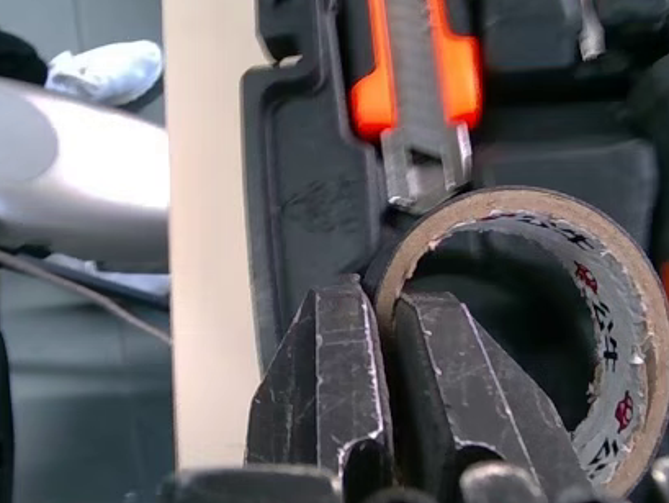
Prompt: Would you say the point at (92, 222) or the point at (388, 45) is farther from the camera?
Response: The point at (92, 222)

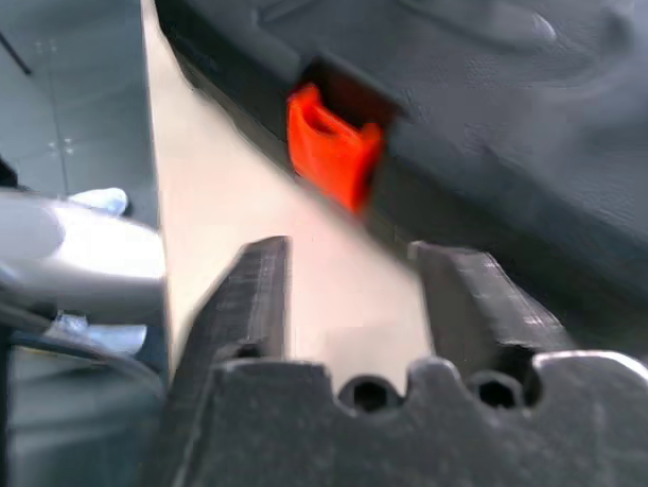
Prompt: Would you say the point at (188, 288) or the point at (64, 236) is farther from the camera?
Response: The point at (64, 236)

